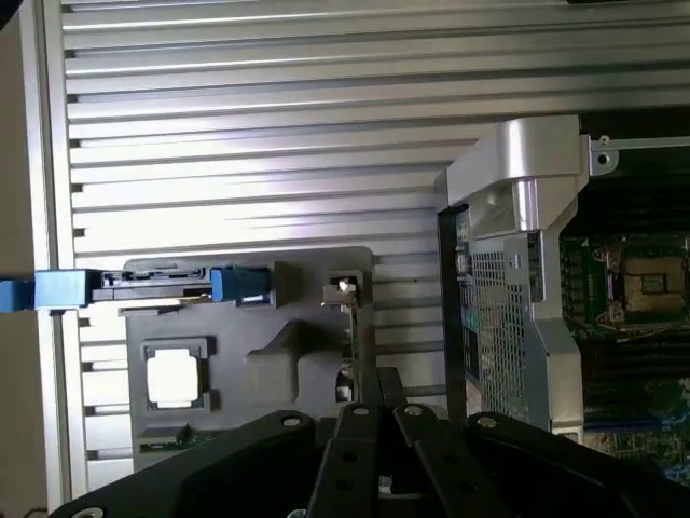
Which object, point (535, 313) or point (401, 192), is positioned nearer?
point (535, 313)

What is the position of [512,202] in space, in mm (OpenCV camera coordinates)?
(89, -33, 224)

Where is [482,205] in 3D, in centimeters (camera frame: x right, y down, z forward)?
(9.4, -4.0, 28.9)

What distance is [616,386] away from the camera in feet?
1.185

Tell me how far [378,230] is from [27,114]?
331 mm

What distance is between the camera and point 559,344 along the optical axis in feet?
0.695

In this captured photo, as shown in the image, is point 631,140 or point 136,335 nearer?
point 631,140

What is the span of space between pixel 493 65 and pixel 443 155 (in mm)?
94

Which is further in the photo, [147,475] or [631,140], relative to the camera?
[631,140]

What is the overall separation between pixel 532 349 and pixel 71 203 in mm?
392

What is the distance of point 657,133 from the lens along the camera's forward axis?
377 mm

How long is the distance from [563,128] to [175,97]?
12.60 inches

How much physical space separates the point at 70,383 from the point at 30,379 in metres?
0.039

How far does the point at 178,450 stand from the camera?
342 mm

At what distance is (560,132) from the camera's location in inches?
8.19

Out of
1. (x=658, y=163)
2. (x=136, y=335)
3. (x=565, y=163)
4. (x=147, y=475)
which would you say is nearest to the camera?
(x=147, y=475)

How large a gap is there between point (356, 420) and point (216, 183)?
314 mm

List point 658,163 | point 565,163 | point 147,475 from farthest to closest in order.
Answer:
point 658,163
point 565,163
point 147,475

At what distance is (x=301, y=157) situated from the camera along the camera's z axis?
1.236ft

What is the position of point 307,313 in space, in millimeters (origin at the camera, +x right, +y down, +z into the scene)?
(-32, 43, 371)

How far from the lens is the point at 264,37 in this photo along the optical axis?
1.233 ft

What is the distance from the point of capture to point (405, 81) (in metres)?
0.377

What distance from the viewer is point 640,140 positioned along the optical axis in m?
0.212
